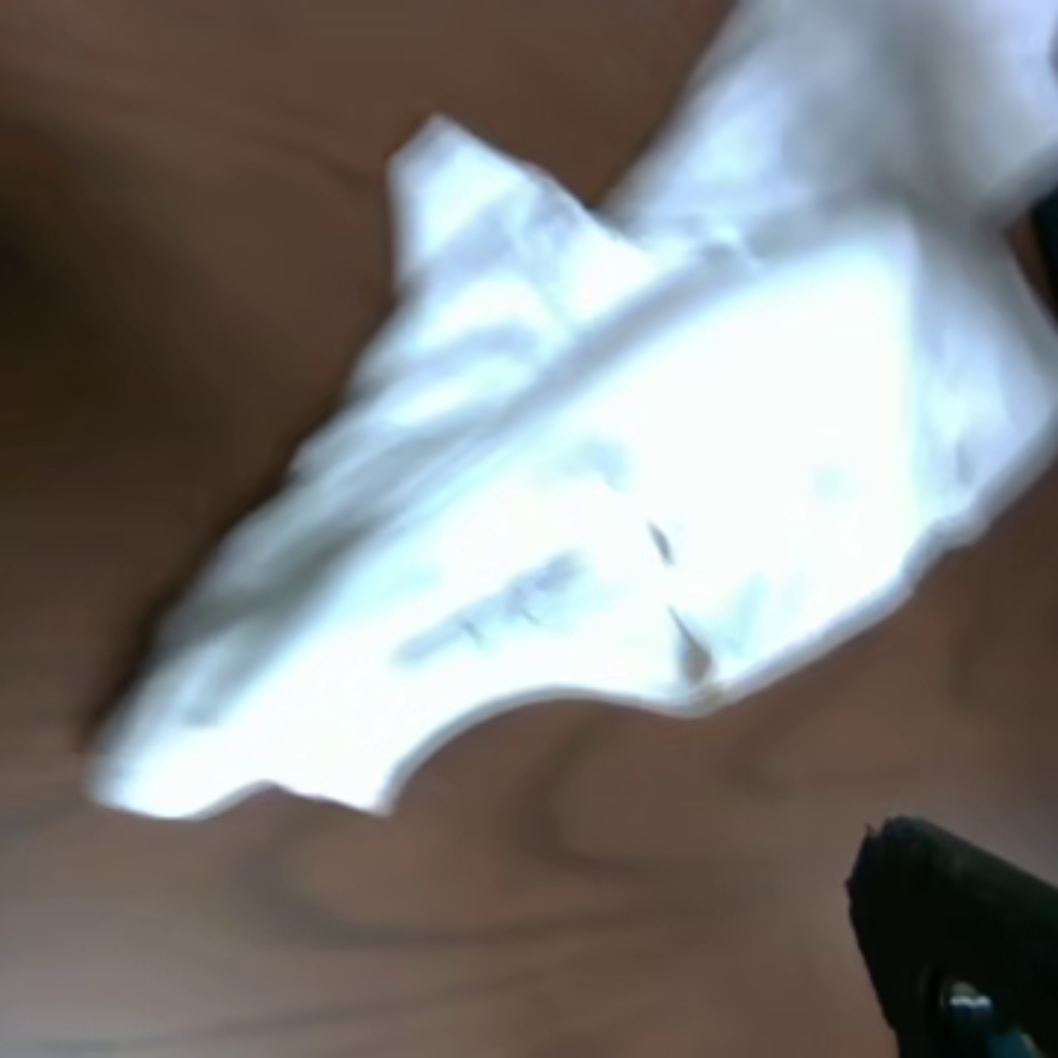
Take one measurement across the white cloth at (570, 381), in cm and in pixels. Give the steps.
Real span ≈ 22.6 cm
Edges: (479, 142), (696, 710)
Span in pixels = √((696 - 479)² + (710 - 142)²) = 608 px
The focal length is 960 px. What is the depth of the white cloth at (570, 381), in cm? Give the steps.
Distance from the camera = focal length · real span / span in pixels = 960 · 22.6 / 608 = 35.7 cm
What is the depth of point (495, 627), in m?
0.323
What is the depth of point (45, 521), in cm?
26.3
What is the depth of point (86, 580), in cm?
26.5
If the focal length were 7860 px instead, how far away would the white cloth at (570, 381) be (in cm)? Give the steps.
Distance from the camera = focal length · real span / span in pixels = 7860 · 22.6 / 608 = 292.2 cm
